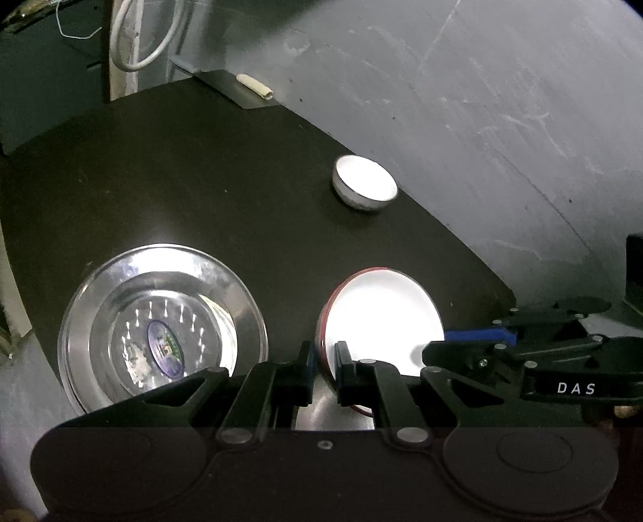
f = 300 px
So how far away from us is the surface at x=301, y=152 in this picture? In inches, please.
Estimated at 15.9 in.
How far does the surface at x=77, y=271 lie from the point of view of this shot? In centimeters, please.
It's 20.9 cm away.
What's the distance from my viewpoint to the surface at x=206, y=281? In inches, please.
About 8.9 in.
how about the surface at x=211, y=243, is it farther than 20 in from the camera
no
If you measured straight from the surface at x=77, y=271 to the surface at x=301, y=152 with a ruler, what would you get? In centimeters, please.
The distance is about 32.6 cm.
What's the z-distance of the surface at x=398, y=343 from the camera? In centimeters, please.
It's 18.9 cm away.
